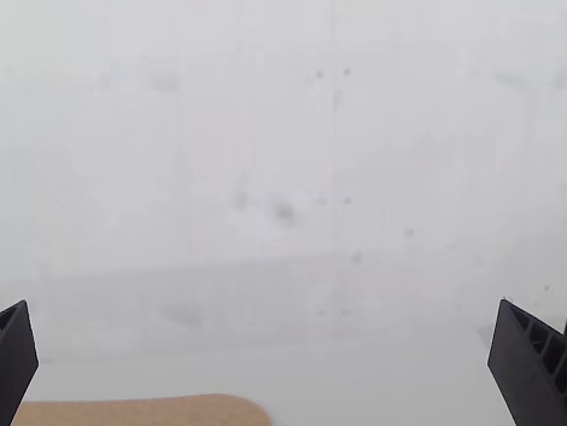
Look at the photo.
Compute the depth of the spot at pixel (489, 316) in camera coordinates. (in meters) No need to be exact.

The camera is 0.87 meters from the spot at pixel (489, 316).

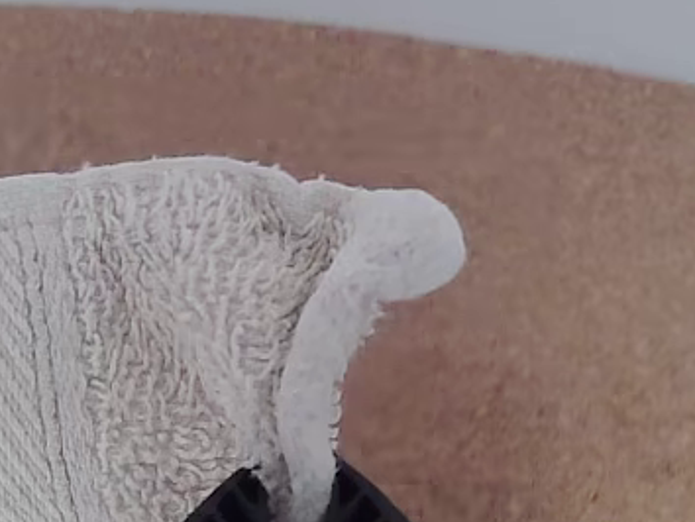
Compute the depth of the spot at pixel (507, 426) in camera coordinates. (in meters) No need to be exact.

The camera is 0.22 meters from the spot at pixel (507, 426).

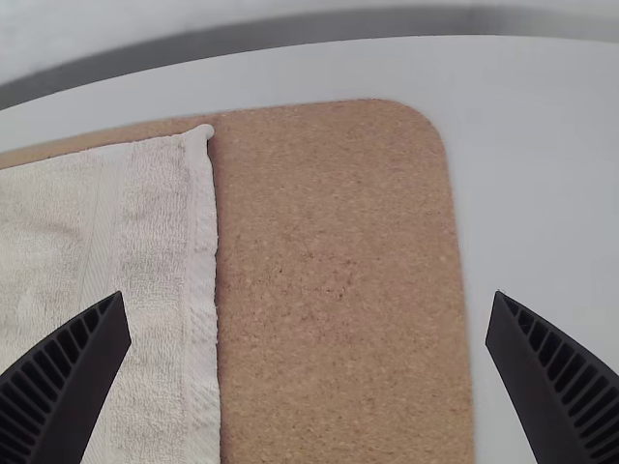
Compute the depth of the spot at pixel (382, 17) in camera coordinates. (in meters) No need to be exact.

The camera is 0.65 meters from the spot at pixel (382, 17).

